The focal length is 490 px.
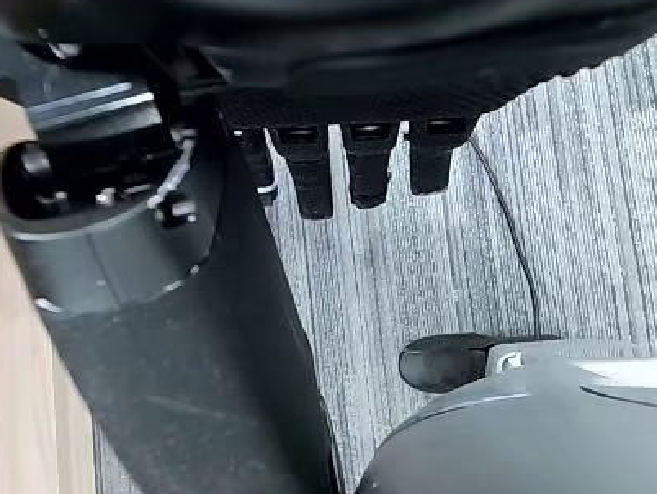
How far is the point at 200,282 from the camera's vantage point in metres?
0.061

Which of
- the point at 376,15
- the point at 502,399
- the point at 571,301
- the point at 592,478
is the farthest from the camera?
the point at 571,301

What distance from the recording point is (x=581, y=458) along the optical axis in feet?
0.330

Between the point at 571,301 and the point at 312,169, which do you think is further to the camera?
the point at 571,301

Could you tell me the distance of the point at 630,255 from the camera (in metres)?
0.554

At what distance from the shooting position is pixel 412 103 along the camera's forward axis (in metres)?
0.073

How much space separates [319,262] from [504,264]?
0.725 feet

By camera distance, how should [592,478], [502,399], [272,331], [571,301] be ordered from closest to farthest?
[272,331] → [592,478] → [502,399] → [571,301]

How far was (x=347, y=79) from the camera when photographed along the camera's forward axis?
62 millimetres

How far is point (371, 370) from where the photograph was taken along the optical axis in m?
0.607

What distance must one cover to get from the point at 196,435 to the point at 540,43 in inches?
2.70

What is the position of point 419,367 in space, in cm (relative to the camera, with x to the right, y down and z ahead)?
(10.3, 13.8, 57.3)

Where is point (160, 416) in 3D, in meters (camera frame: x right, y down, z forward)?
(-0.024, 0.024, 0.070)

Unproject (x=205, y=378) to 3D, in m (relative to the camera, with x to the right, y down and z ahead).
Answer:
(-0.017, 0.018, 0.068)

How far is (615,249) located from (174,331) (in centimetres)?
59.7

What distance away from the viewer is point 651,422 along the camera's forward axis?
0.113 meters

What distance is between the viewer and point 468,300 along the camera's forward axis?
58.8 centimetres

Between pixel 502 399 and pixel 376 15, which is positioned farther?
pixel 502 399

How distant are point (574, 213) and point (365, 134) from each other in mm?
537

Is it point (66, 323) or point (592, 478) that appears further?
point (592, 478)

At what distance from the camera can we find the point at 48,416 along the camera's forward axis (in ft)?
1.988

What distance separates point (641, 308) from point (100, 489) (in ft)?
2.345

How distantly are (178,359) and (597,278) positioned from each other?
0.586 m
